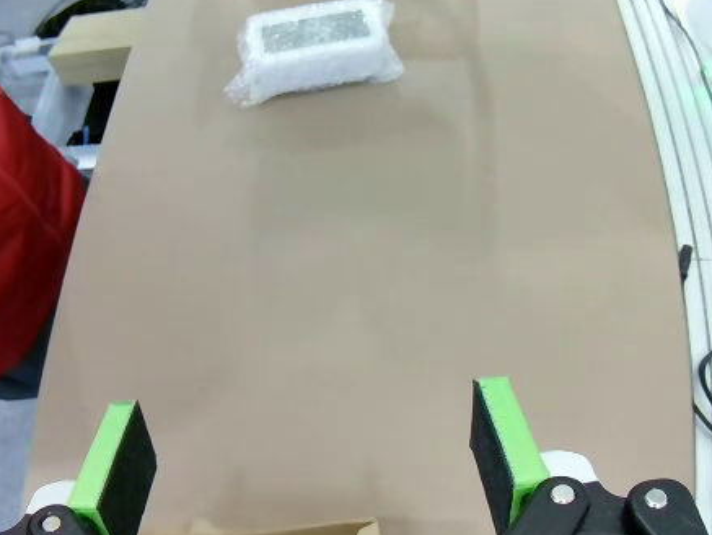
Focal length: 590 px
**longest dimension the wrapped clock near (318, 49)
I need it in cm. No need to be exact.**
15 cm

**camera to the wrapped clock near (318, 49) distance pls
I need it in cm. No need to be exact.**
57 cm

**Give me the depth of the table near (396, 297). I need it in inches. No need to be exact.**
20 in

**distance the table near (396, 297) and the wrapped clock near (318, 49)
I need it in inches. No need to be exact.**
10 in

